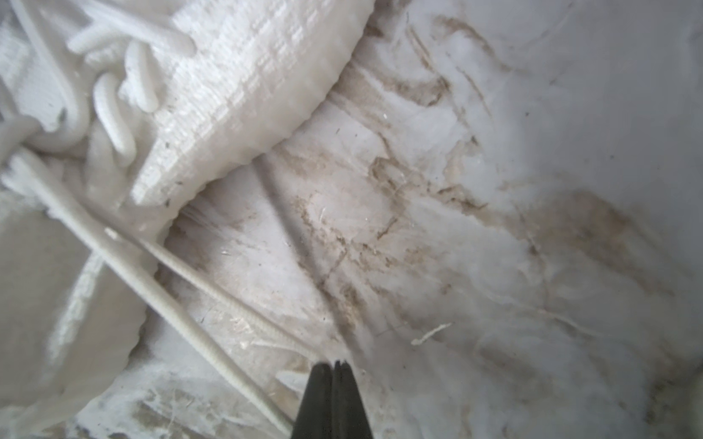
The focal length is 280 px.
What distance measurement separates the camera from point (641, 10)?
107 mm

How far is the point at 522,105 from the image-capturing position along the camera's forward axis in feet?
0.361

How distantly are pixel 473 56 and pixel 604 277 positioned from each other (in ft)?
0.313

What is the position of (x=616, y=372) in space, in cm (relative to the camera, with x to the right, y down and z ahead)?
(10.8, 5.8, 12.4)

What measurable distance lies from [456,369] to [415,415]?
26 millimetres

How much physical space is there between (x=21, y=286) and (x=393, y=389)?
126 millimetres

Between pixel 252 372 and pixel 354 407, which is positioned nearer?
pixel 354 407

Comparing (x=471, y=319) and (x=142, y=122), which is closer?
(x=142, y=122)

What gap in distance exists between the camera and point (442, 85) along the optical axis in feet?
0.355

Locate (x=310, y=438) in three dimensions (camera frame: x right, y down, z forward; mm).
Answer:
(-9, 46, 64)

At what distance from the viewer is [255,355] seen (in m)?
0.120

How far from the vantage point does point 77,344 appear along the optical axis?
0.252 feet

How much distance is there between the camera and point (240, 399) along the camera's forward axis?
0.123 metres

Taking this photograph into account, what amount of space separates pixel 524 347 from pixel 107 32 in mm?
172

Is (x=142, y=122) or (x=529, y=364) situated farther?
(x=529, y=364)

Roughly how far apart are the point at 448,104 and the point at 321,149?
0.166 feet

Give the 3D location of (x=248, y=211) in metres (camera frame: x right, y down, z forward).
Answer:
(-0.042, -0.003, 0.113)

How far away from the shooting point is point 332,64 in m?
0.093

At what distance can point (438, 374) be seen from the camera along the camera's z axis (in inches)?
4.83

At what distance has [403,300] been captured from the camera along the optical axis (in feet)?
0.389

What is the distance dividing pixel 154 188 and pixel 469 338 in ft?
0.412
